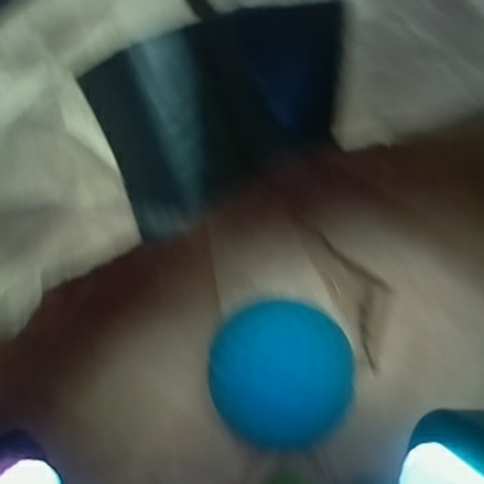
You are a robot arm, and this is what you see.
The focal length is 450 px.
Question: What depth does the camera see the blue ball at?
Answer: The camera sees the blue ball at a depth of 0.114 m.

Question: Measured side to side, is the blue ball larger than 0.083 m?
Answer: No

